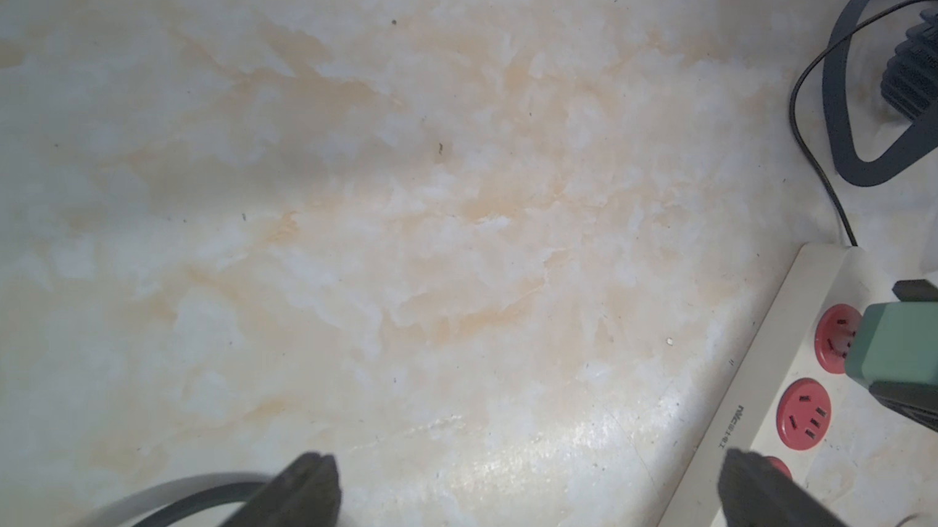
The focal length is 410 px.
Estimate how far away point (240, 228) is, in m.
0.172
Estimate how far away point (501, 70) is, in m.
0.199
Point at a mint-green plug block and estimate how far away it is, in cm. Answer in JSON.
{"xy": [912, 344], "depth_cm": 17.7}
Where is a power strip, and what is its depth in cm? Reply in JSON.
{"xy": [776, 412], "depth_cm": 22.0}
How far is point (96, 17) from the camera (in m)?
0.157
